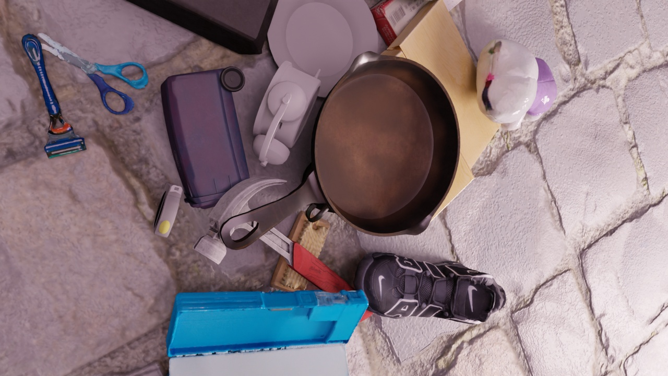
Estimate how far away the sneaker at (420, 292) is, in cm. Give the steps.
Edges: (354, 280), (506, 301)
True span across the line of sight: about 22.4 cm
Apparent span = sqrt((506 - 354)^2 + (301 - 280)^2) = 153 px
Focal length: about 480 px
Distance from the camera = focal length * true span / apparent span = 480 * 22.4 / 153 = 70.3 cm
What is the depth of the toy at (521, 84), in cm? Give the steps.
Edges: (512, 40), (512, 130)
True span across the line of sight: about 14.6 cm
Apparent span = 130 - 40 = 90 px
Distance from the camera = focal length * true span / apparent span = 480 * 14.6 / 90 = 77.9 cm
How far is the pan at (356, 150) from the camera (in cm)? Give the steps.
Edges: (393, 56), (237, 249)
True span across the line of sight: about 31.2 cm
Apparent span = sqrt((393 - 237)^2 + (249 - 56)^2) = 248 px
Distance from the camera = focal length * true span / apparent span = 480 * 31.2 / 248 = 60.4 cm
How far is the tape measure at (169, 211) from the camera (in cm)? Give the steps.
Edges: (175, 184), (159, 236)
True span across the line of sight: about 6.6 cm
Apparent span = sqrt((175 - 159)^2 + (236 - 184)^2) = 54 px
Distance from the camera = focal length * true span / apparent span = 480 * 6.6 / 54 = 58.7 cm
